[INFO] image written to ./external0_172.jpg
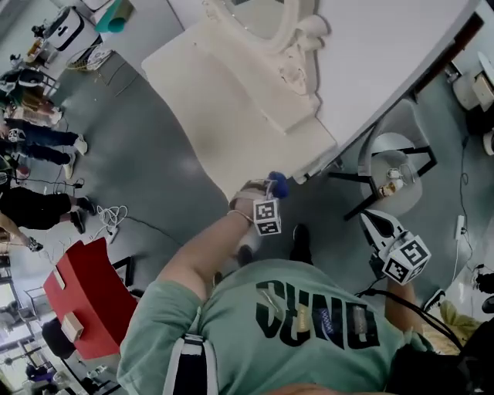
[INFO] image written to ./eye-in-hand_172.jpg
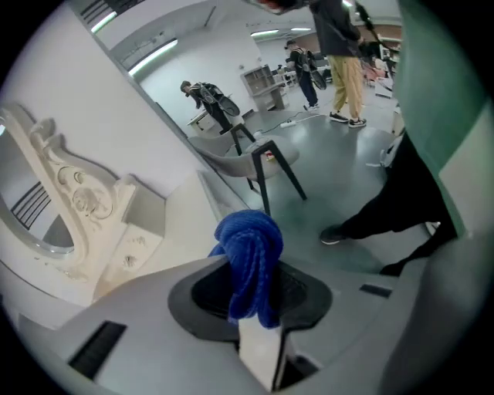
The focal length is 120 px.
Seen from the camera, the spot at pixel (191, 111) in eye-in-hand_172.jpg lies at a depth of 84 inches.
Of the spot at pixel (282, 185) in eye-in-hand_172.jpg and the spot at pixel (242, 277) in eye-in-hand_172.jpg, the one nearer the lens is the spot at pixel (242, 277) in eye-in-hand_172.jpg.
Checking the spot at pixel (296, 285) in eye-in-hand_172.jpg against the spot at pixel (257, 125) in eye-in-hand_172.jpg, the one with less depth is the spot at pixel (296, 285) in eye-in-hand_172.jpg.
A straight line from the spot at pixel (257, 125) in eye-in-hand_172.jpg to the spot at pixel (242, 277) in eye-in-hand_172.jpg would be 104 inches long.
